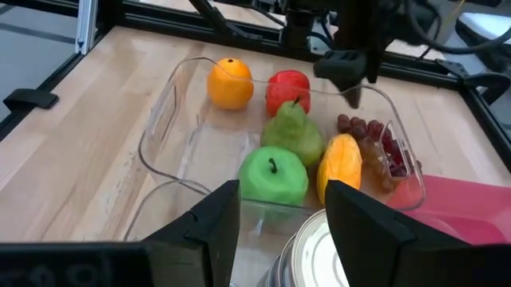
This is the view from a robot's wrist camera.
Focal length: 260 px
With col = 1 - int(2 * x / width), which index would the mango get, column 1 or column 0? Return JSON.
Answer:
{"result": "column 0"}
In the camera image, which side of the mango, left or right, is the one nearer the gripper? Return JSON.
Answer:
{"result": "left"}
